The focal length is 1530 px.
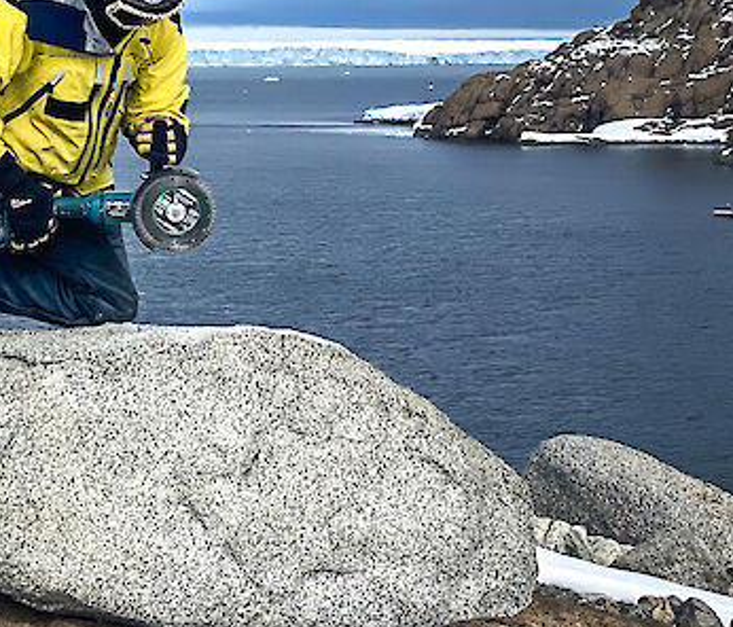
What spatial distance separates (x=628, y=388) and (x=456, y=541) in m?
27.6

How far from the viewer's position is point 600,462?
14718mm

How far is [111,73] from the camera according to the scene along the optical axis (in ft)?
24.8

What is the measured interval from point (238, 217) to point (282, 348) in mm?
57109

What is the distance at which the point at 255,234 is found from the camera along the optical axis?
5863 centimetres

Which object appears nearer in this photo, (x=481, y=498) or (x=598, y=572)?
(x=481, y=498)

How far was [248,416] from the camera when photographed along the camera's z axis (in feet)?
22.9

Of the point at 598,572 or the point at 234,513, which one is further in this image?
the point at 598,572

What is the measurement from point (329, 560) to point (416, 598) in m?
0.46

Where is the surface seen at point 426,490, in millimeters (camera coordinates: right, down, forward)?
(275, 810, 7093)

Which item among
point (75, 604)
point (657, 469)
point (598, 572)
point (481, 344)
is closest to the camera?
point (75, 604)

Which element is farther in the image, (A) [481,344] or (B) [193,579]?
(A) [481,344]

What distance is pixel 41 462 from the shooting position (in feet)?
22.0

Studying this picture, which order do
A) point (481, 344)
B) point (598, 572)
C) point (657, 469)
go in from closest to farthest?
point (598, 572) < point (657, 469) < point (481, 344)

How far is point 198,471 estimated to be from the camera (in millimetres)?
6814

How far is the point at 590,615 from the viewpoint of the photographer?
8844mm

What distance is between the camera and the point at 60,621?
6837mm

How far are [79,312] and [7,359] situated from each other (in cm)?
87

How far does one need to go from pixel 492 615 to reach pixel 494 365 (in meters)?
28.0

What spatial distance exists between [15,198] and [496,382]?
2661 cm

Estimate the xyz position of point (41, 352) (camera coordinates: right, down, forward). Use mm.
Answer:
(-1507, 183, 7050)

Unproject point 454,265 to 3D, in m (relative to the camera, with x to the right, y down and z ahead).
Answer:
(2.99, -1.63, 52.25)

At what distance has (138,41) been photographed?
7.71m
